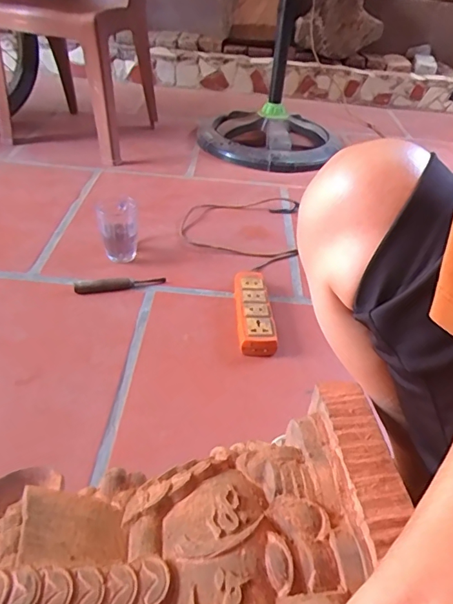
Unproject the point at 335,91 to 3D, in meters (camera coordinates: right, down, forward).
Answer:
(0.463, -0.895, 1.933)

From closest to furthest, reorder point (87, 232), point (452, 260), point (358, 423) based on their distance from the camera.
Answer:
1. point (452, 260)
2. point (358, 423)
3. point (87, 232)

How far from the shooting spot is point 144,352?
2.367 ft

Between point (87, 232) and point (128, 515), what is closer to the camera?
point (128, 515)

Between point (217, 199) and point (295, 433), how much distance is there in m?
0.86

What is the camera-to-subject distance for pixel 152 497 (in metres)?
0.36

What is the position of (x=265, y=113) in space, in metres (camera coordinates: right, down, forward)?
(0.125, -0.600, 1.447)

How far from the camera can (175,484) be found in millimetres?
368

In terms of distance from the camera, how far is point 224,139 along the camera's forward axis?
1410 mm

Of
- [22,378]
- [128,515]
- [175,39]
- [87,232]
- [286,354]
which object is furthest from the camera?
[175,39]

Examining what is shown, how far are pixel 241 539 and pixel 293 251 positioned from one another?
29.28 inches

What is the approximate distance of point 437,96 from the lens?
1969mm

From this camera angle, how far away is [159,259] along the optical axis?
951 mm

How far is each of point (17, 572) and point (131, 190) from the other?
1013 mm

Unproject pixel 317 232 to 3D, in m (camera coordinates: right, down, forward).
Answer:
(0.067, -0.051, 0.333)

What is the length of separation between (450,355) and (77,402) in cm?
51.5

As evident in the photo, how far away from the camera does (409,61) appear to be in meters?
2.02

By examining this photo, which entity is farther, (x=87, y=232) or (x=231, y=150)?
(x=231, y=150)

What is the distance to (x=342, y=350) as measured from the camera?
0.38 m

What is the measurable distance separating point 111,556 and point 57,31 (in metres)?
1.32

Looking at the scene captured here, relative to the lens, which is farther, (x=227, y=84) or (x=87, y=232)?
(x=227, y=84)

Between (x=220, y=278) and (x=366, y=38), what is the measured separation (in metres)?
1.62

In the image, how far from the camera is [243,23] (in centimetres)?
191.9
